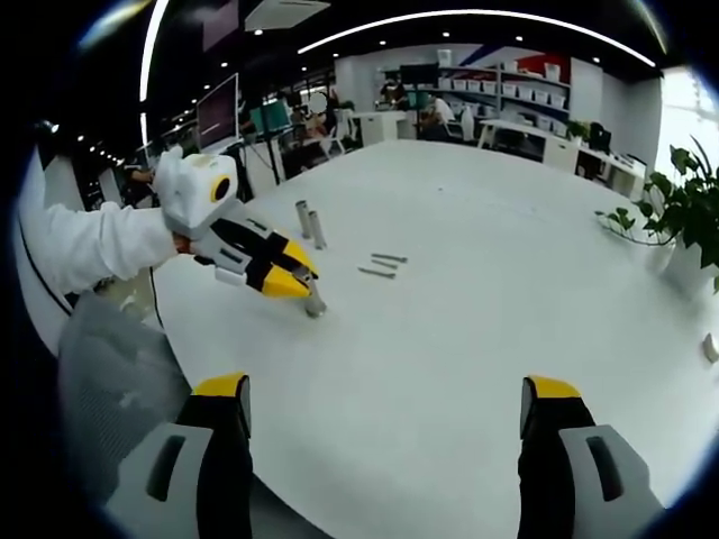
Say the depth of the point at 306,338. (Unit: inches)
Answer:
9.7
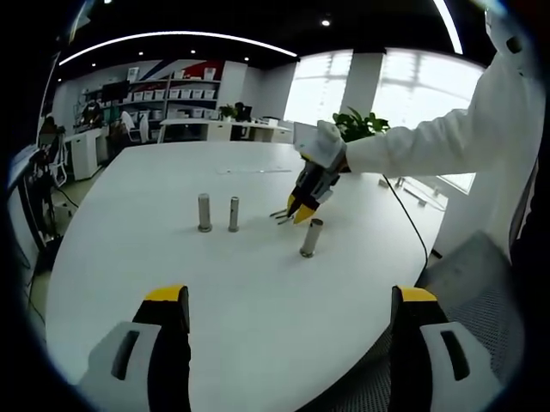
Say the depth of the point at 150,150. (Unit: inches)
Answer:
26.6
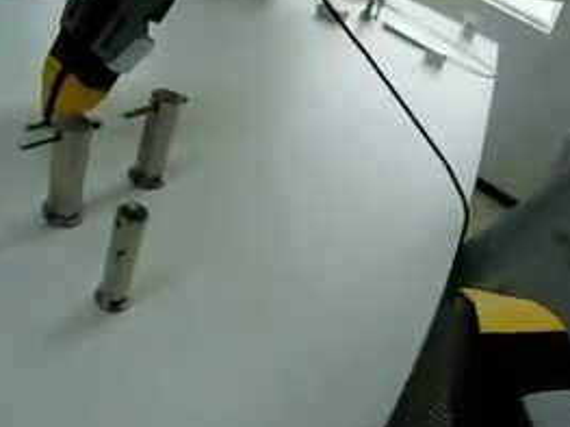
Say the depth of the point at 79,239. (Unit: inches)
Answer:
9.5
